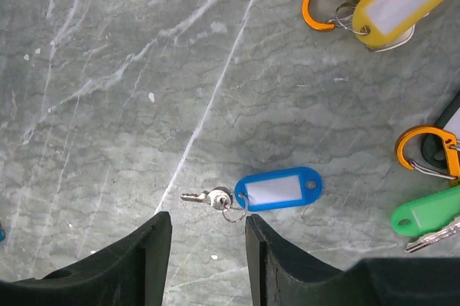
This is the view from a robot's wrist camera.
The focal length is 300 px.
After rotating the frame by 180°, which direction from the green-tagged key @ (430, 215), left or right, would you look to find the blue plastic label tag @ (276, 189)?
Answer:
Right
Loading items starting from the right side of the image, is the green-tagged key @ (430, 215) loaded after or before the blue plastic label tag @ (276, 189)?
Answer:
Before
